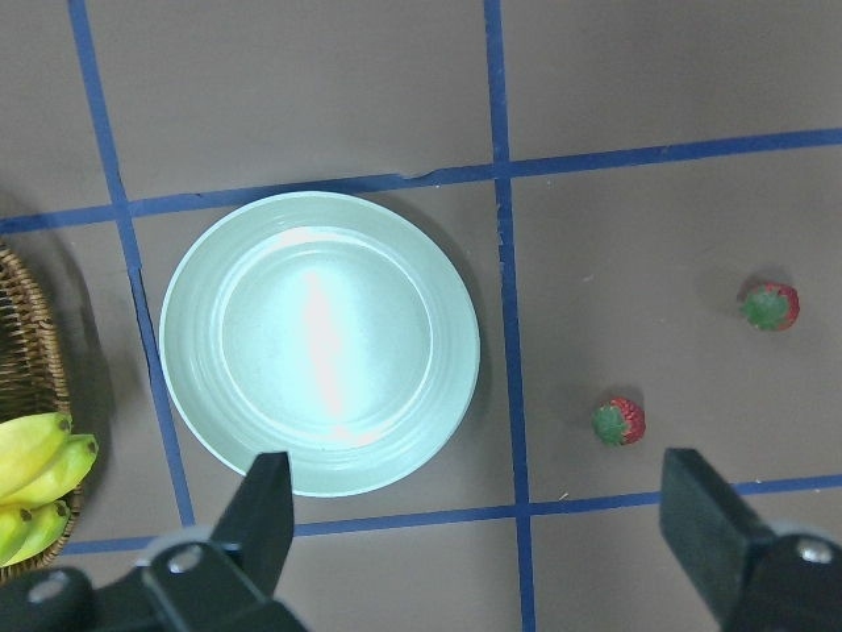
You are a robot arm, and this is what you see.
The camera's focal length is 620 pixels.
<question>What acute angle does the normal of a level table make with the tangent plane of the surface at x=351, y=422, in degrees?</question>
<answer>~85°</answer>
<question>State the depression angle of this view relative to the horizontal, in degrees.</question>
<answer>~75°</answer>
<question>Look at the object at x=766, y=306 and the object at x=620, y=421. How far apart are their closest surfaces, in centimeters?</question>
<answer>~8.7 centimeters</answer>
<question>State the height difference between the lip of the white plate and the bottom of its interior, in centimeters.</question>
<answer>~1.8 centimeters</answer>
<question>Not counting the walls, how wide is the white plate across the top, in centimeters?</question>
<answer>~18.8 centimeters</answer>
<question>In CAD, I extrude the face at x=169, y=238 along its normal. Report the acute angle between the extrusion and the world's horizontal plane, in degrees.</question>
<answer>~90°</answer>
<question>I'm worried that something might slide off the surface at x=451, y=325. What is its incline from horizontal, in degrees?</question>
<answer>~24°</answer>
